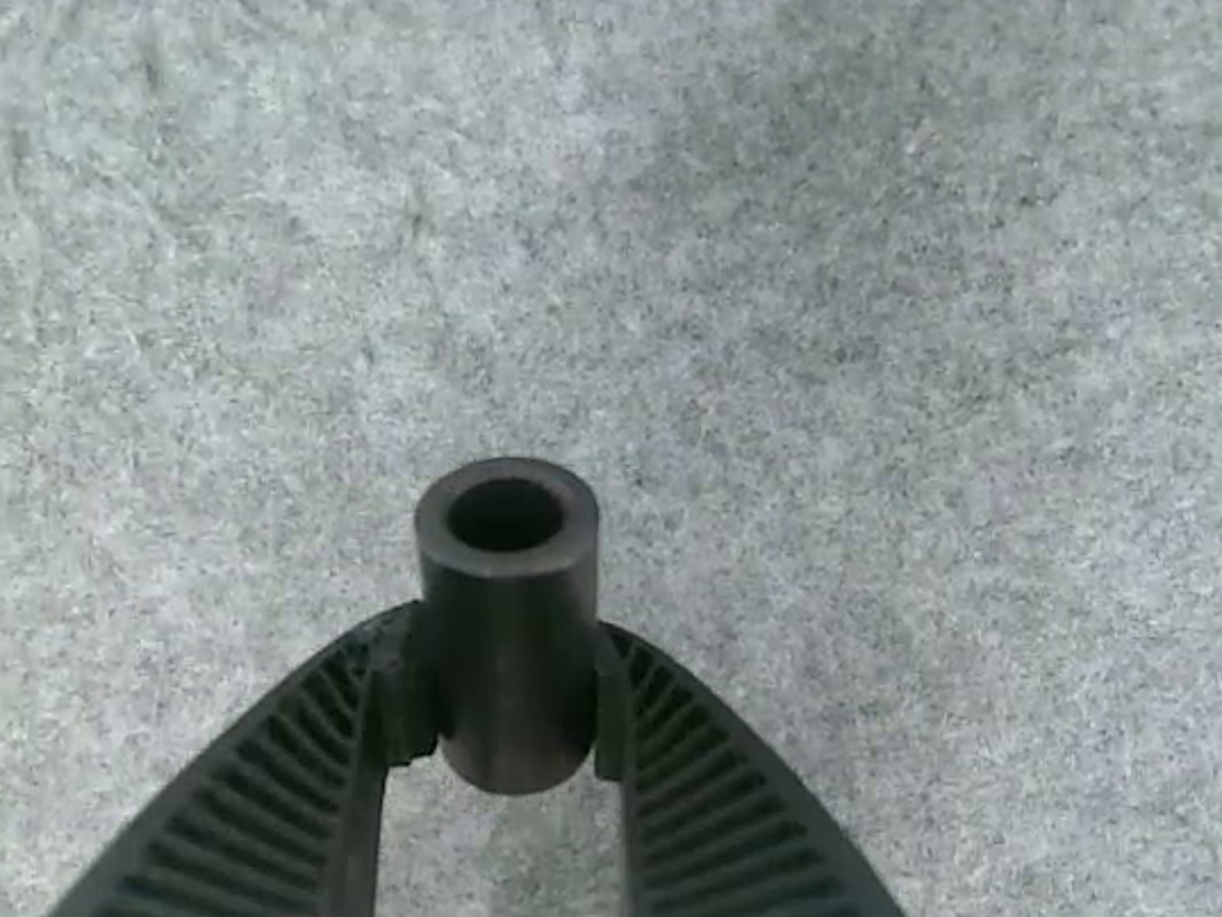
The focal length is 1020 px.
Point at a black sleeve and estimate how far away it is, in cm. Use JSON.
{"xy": [506, 615], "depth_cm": 11.2}
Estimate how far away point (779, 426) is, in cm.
25.1
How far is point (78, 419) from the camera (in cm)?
25.1
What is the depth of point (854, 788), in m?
0.261
